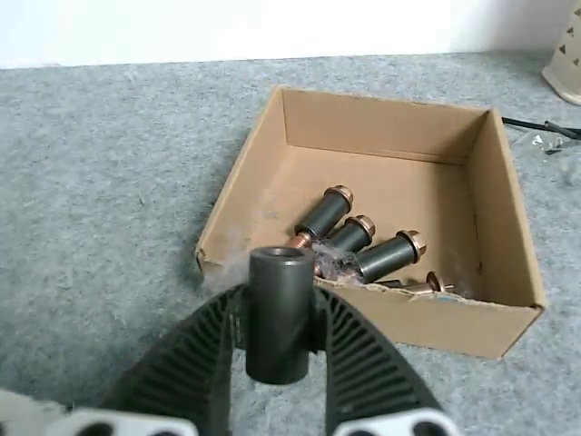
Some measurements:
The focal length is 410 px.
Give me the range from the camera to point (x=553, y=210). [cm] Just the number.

27.5

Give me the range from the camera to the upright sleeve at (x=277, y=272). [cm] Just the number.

11.2

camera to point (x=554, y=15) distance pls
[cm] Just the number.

43.2

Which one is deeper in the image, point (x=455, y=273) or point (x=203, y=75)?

point (x=203, y=75)

